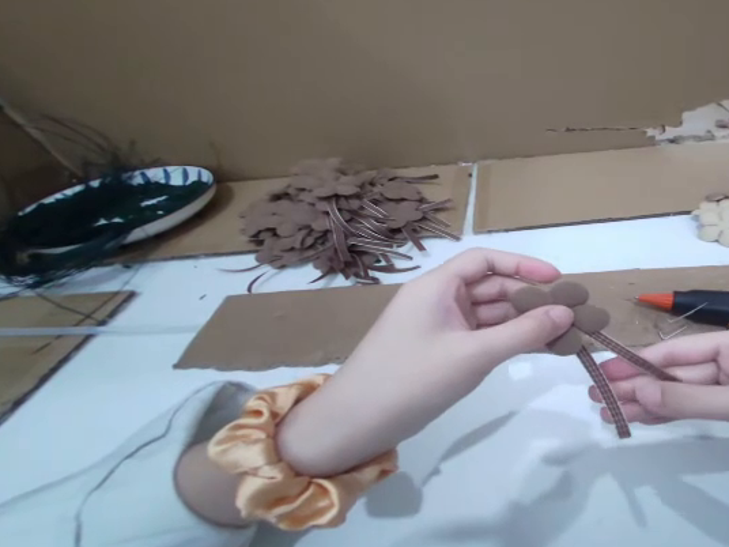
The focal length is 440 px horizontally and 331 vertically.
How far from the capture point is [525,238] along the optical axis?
36.9 centimetres

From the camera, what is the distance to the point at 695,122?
1.429 feet

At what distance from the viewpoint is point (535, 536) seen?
0.20 m

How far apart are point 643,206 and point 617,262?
0.10 metres

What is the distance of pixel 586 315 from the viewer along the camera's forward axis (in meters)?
0.18

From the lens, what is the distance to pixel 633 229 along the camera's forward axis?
332 millimetres

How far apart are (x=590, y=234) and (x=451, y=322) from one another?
9.13 inches

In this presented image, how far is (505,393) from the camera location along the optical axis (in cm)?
26.0

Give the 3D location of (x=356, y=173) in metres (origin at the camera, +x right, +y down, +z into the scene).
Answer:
(-0.008, -0.133, 0.481)

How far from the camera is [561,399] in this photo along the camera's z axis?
0.24 metres

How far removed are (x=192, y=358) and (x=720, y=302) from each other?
36.2 cm

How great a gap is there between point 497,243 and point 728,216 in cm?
20.4

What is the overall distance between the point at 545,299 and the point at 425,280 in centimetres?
5.4

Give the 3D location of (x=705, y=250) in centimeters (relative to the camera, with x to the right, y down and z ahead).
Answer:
(25.7, -2.3, 28.2)

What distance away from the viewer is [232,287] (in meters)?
0.45

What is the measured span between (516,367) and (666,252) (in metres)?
0.17

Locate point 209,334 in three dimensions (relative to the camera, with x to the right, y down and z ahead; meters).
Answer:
(-0.102, 0.058, 0.402)

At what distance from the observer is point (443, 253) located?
0.39 m
